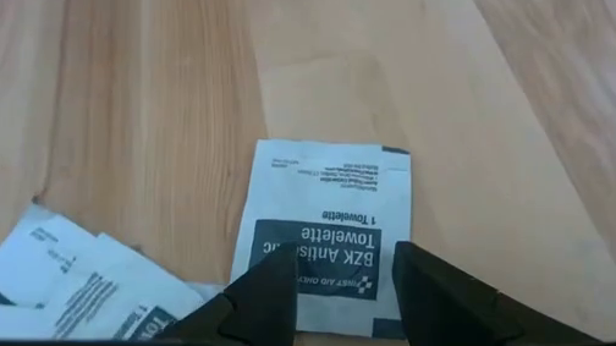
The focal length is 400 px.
Of the two, the surface at column 339, row 4 and the surface at column 543, row 109, which is closest to the camera? Tell me briefly.
Going with the surface at column 543, row 109.
How far is the towelette packet at pixel column 325, row 246 away from the surface at column 161, row 217? Tell me briefly.
1.9 inches or so.
What's the distance to the surface at column 278, row 218 from the camera position? Answer in a sentence.
Its depth is about 4.3 inches.
need distance the surface at column 543, row 109 to the surface at column 59, row 95
Answer in a sentence.
It's about 6.2 inches.
For this image, determine the depth of the surface at column 460, row 104. Answer in a sentence.
That's 4.8 inches.
